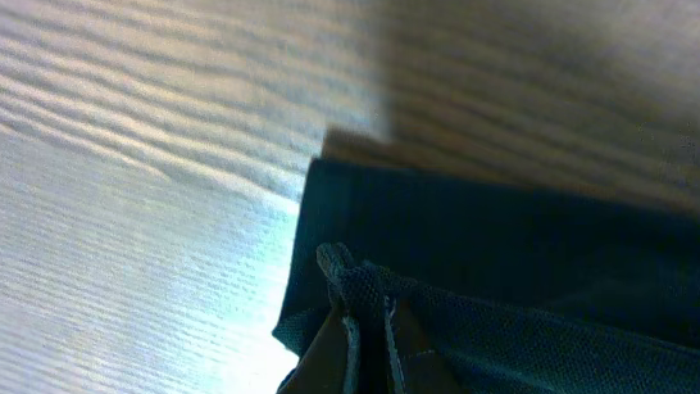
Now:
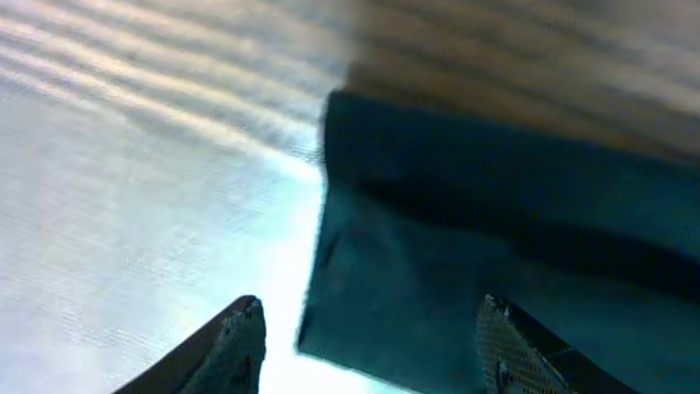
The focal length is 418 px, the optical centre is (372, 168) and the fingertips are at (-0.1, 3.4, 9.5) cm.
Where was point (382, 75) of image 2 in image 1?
[351, 139]
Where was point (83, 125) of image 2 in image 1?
[125, 176]
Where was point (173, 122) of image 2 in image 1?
[195, 173]
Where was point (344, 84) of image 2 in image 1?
[323, 146]
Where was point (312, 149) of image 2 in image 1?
[299, 192]
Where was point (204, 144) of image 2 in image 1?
[219, 189]
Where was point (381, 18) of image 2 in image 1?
[349, 102]
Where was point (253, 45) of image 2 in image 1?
[258, 119]
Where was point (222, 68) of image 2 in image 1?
[235, 135]
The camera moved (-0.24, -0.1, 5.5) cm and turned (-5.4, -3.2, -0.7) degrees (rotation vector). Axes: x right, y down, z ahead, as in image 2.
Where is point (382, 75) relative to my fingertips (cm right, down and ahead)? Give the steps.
Match in image 1: (351, 139)
Lens distortion: small
Corrected for the turn = (351, 139) rotated by (5.4, 3.2, 0.7) degrees = (375, 99)
Disparity in y = 99 − 75 = 24 px
Pixels from centre = 99 − 168 = -69 px
Depth = (focal length × move down − pixels from centre × move ahead) / disparity = (418 × (-0.1) − (-69) × 5.5) / 24 = (-41.8 − (-379.5)) / 24 = 337.7 / 24 = 14.1 cm
Right of the camera = (x − centre x) × depth / focal length = (382 − 372) × 14.1 / 418 = 0.3 cm
Down from the camera = (y − centre y) × depth / focal length = (75 − 168) × 14.1 / 418 = -3.1 cm
From the fingertips = (right, down, depth) − fingertips = (0.3, -3.1, 14.1) − (-0.1, 3.4, 9.5) = (0.4, -6.5, 4.6) cm
If I closed now, would that point be between the fingertips? no
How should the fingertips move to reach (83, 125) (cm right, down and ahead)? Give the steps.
Match in image 1: (125, 176)
Lens distortion: small
Corrected for the turn = (125, 176) rotated by (5.4, 3.2, 0.7) degrees = (155, 134)
Disparity in x = 155 − 83 = 72 px
Pixels from centre = 155 − 372 = -217 px
Depth = (focal length × move right − pixels from centre × move ahead) / disparity = (418 × (-0.24) − (-217) × 5.5) / 72 = (-100.32 − (-1193.5)) / 72 = 1093.18 / 72 = 15.2 cm
Right of the camera ≈ -10.7 cm
Down from the camera ≈ -1.6 cm
From the fingertips = (right, down, depth) − fingertips = (-10.7, -1.6, 15.2) − (-0.1, 3.4, 9.5) = (-10.6, -5.0, 5.7) cm
If I closed now, would that point be between the fingertips? no
